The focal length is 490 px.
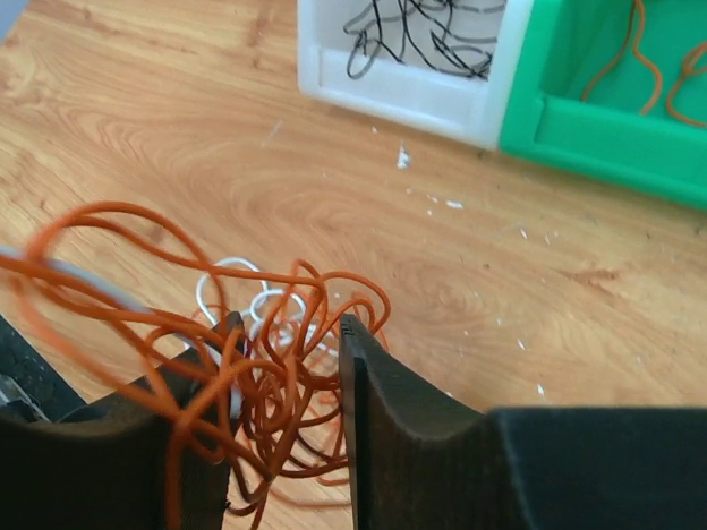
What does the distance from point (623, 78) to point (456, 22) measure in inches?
3.86

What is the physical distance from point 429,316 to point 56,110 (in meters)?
0.380

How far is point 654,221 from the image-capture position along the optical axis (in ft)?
0.755

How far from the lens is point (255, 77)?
1.116 feet

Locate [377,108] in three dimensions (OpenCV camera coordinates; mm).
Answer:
(12, -82, 257)

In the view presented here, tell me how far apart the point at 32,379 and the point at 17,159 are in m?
0.203

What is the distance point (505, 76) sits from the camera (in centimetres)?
21.5

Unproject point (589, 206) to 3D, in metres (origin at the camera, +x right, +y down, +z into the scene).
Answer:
(0.112, -0.028, 0.241)

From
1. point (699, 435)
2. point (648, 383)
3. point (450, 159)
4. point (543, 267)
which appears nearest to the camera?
point (699, 435)

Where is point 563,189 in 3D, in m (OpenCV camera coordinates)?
(0.102, -0.037, 0.247)

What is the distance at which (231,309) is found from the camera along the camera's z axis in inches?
11.23

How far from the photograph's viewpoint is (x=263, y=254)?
0.291 meters

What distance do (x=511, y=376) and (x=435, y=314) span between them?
4.5cm

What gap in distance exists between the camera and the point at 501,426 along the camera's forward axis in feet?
0.113

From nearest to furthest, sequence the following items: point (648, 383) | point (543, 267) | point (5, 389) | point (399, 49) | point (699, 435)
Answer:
point (699, 435)
point (648, 383)
point (543, 267)
point (399, 49)
point (5, 389)

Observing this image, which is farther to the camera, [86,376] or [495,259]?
[86,376]

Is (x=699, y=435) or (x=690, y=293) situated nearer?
(x=699, y=435)

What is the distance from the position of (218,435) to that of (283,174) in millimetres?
228

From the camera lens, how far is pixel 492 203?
0.257 m

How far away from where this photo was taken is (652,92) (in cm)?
24.6

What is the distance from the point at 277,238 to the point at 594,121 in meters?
0.173

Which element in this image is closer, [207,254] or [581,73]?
[581,73]

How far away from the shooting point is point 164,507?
6.4 centimetres
